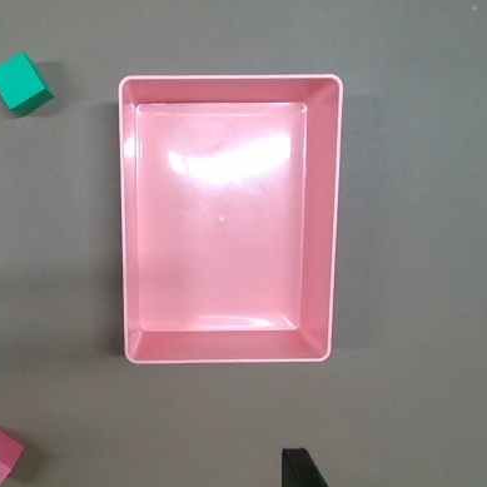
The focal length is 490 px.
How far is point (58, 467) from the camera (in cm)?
70.0
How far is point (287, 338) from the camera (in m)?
0.63
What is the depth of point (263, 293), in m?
0.66
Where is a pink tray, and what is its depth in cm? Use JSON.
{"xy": [232, 155], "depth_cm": 62.3}
